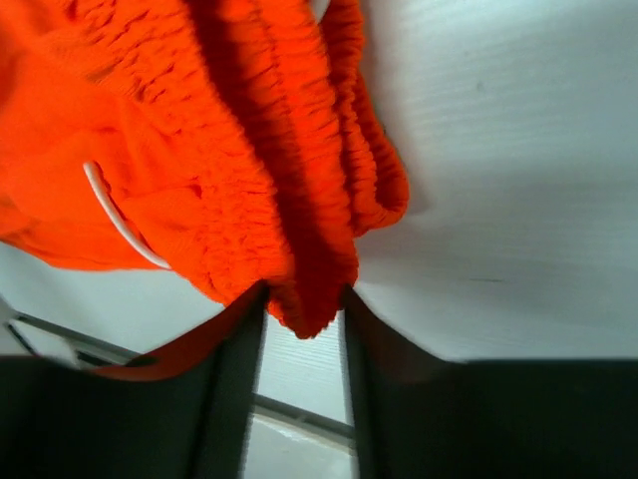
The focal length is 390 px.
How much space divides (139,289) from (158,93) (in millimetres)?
251

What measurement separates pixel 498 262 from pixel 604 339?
2.02 inches

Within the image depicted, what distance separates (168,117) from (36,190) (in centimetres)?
17.9

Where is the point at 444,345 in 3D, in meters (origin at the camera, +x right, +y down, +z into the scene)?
(0.064, 0.052, 0.201)

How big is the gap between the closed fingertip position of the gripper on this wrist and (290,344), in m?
0.14

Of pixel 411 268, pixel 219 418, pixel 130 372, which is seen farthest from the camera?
pixel 411 268

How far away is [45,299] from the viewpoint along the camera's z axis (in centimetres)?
52.0

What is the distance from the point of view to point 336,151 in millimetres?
127

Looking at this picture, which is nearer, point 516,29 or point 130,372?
point 130,372

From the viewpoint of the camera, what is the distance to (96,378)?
0.133ft

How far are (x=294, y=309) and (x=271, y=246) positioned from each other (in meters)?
0.03

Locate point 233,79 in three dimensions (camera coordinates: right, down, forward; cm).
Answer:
(-2.8, -5.4, 12.7)

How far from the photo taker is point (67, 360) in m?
0.62

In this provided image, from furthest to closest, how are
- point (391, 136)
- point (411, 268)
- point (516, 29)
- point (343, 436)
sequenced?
point (343, 436)
point (411, 268)
point (391, 136)
point (516, 29)

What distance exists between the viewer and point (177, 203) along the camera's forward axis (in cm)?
18.6

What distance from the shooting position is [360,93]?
13.7 centimetres

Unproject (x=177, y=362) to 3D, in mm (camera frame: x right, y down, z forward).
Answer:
(-27, 22, 74)

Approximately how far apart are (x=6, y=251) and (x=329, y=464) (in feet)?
1.50

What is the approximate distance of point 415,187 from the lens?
156mm

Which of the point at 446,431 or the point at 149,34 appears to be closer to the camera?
the point at 446,431

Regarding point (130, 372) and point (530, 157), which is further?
point (530, 157)

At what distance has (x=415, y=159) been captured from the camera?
0.490ft

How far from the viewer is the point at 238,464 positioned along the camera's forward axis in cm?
10.5

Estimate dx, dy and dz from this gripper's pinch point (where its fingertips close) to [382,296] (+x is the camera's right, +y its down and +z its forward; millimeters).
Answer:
(39, 10, 52)

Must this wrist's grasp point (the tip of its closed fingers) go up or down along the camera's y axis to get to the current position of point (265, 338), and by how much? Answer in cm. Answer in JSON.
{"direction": "down", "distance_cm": 5.2}

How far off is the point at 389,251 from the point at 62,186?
211 mm

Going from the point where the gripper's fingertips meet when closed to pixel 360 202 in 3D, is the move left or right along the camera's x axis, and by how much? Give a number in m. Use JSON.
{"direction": "right", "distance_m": 0.021}
